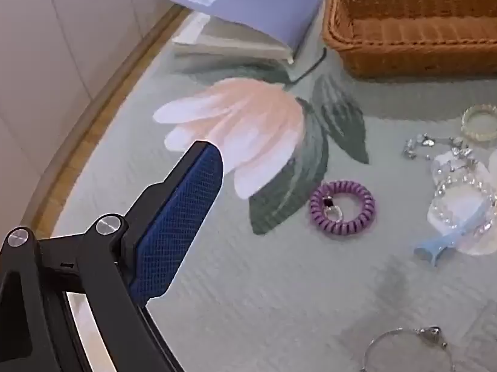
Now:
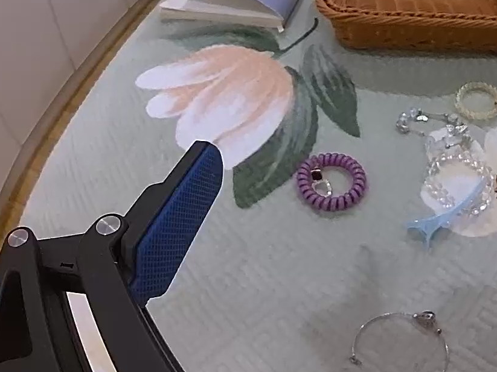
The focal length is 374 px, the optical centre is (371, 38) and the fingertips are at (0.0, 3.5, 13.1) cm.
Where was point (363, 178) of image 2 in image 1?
[372, 203]
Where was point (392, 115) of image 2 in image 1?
[399, 141]
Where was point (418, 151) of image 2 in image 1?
[424, 175]
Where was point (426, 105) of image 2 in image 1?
[432, 129]
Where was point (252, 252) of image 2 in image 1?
[268, 275]
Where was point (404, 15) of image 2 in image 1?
[407, 44]
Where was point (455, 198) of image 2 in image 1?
[460, 219]
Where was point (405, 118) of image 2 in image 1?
[412, 143]
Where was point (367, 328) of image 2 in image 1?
[377, 343]
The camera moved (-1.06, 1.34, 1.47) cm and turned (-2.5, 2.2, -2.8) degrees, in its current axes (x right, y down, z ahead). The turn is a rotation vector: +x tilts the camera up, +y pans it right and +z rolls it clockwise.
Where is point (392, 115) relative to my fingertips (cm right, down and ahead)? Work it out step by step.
In image 1: (399, 141)
Lens distortion: small
Corrected for the turn = (399, 141) rotated by (2.5, -2.2, 2.8) degrees = (380, 124)
Parallax in x = 380 - 392 = -12 px
Pixels from centre = 380 - 371 = 9 px
Depth = (focal length × move right - pixels from centre × move ahead) / parallax = (374 × (-1.06) - 9 × 1.47) / (-12) = (-396.44 - 13.23) / (-12) = -409.67 / (-12) = 34.1 cm
Right of the camera = (x - centre x) × depth / focal length = (392 - 371) × 34.1 / 374 = 1.9 cm
Down from the camera = (y - centre y) × depth / focal length = (115 - 38) × 34.1 / 374 = 7.0 cm
Offset = (right, down, depth) - fingertips = (1.9, 7.0, 34.1) - (0.0, 3.5, 13.1) = (1.9, 3.5, 21.0) cm
If I closed now, would that point be between the fingertips? no
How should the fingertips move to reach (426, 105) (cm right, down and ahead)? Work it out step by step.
In image 1: (432, 129)
Lens distortion: small
Corrected for the turn = (432, 129) rotated by (2.5, -2.2, 2.8) degrees = (413, 114)
Parallax in x = 413 - 426 = -13 px
Pixels from centre = 413 - 371 = 42 px
Depth = (focal length × move right - pixels from centre × move ahead) / parallax = (374 × (-1.06) - 42 × 1.47) / (-13) = (-396.44 - 61.74) / (-13) = -458.18 / (-13) = 35.2 cm
Right of the camera ≈ 5.3 cm
Down from the camera ≈ 6.4 cm
Offset = (right, down, depth) - fingertips = (5.3, 6.4, 35.2) - (0.0, 3.5, 13.1) = (5.3, 2.9, 22.1) cm
If I closed now, would that point be between the fingertips? no
